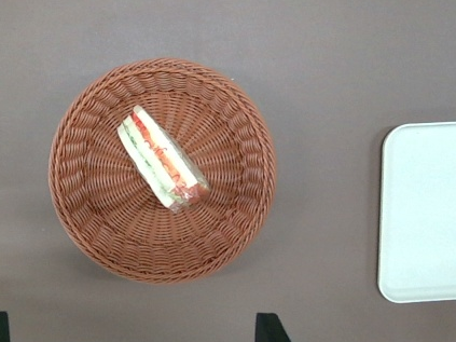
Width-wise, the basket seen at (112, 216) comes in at 290 mm.
